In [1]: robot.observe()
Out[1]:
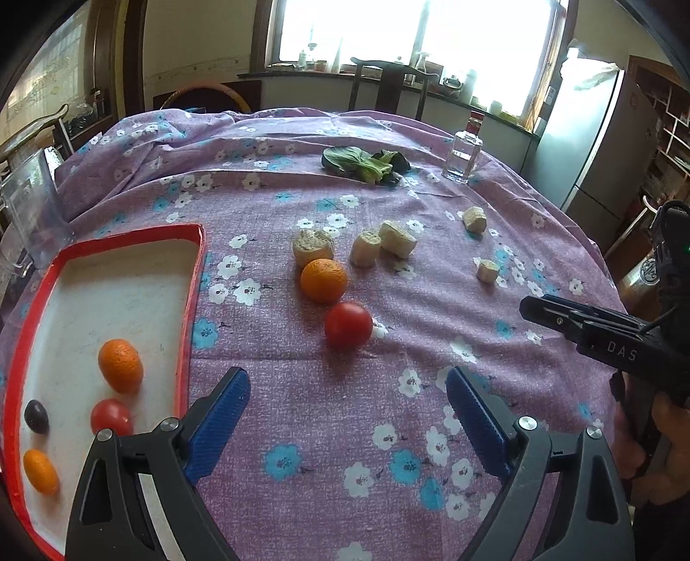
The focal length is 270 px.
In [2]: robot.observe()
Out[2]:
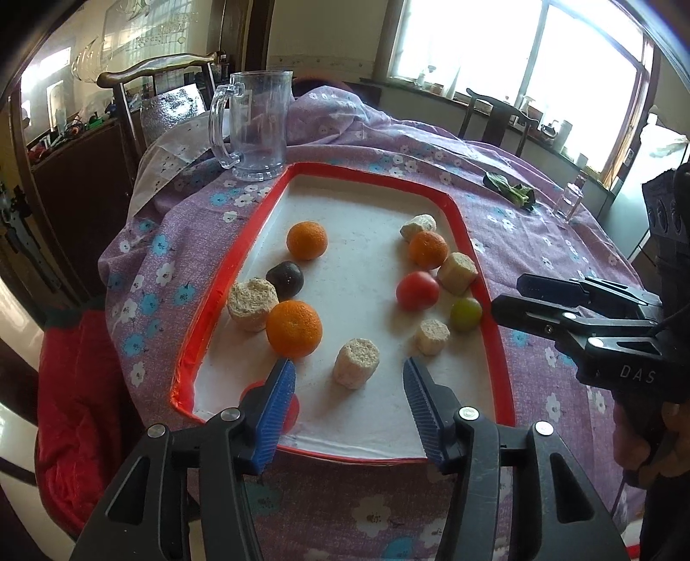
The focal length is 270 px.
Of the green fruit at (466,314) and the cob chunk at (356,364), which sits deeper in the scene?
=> The green fruit
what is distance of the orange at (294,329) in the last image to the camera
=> 6.0 inches
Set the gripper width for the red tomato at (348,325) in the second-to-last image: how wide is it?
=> 1.3 inches
